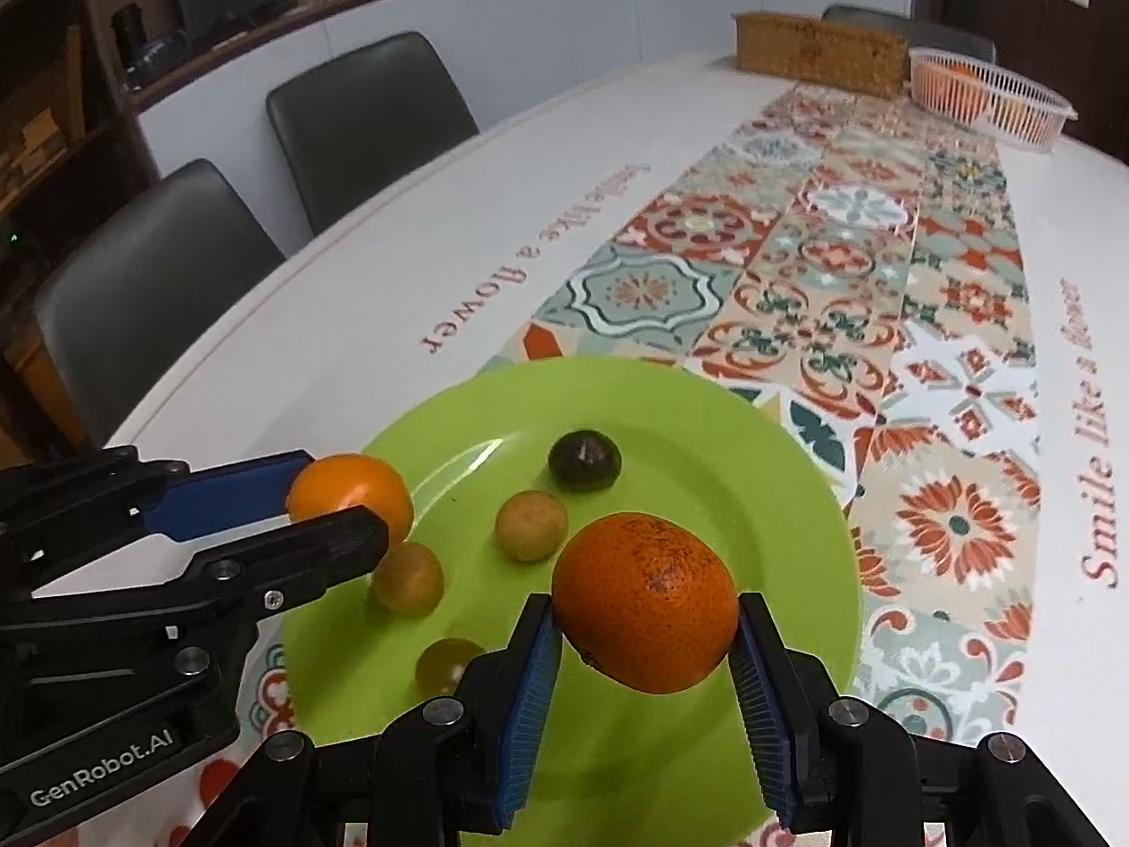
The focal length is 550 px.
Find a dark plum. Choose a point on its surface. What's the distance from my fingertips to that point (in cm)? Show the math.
Where the fingertips would meet: pixel (649, 610), depth ≈ 12.9 cm
Dark plum: pixel (583, 460), depth ≈ 21.4 cm
Ahead = object depth − fingertip depth = 21.4 − 12.9 = 8.5 cm
Right of the fingertips ≈ -2.5 cm
Down from the fingertips ≈ -3.6 cm
Straight-line distance = √(ahead² + right² + down²) = √(8.5² + (-2.5)² + (-3.6)²) = 9.6 cm
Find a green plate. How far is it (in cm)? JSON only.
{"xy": [778, 470], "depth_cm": 21.1}
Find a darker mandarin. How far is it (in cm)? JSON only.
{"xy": [645, 602], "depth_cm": 10.1}
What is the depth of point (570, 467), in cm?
21.5
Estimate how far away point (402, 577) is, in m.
0.183
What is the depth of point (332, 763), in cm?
6.5
